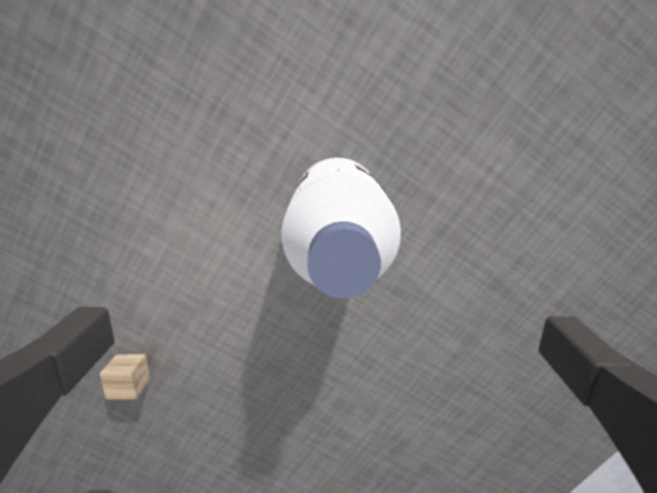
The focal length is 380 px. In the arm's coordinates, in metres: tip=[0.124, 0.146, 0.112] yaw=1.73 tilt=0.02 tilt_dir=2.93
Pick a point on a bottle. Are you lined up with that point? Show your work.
Bottle: pixel (341, 240)
Spot straight below the gripper: (327, 248)
Gap right in the image ≈ 0.006 m
Gap up in the image ≈ 0.003 m
Image right, in the arm's axes = (cos(yaw), sin(yaw)) = (cos(1.73), sin(1.73)) = (-0.159, 0.987)
Image up, in the arm's axes = (-sin(yaw), cos(yaw)) = (-0.987, -0.159)
Move = gap right · image right + gap up · image up = 0.006 · (-0.159, 0.987) + 0.003 · (-0.987, -0.159) = (-0.004, 0.005) m
Goal = tip + move = (0.124, 0.146) + (-0.004, 0.005) = (0.120, 0.151) m
Distance to move = √((-0.004)² + 0.005²) = 0.006 m
Lined up (within 0.02 m)? 0.006 < 0.02, so yes
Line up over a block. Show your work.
Block: pixel (125, 376)
Spot straight below the gripper: (327, 248)
Gap right in the image ≈ -0.150 m
Gap up in the image ≈ -0.141 m
Image right, in the arm's axes = (cos(yaw), sin(yaw)) = (cos(1.73), sin(1.73)) = (-0.159, 0.987)
Image up, in the arm's axes = (-sin(yaw), cos(yaw)) = (-0.987, -0.159)
Move = gap right · image right + gap up · image up = -0.150 · (-0.159, 0.987) + (-0.141) · (-0.987, -0.159) = (0.163, -0.126) m
Goal = tip + move = (0.124, 0.146) + (0.163, -0.126) = (0.287, 0.020) m
Distance to move = √(0.163² + (-0.126)²) = 0.206 m
Lined up before moving (within 0.02 m)? 0.206 ≥ 0.02, so no
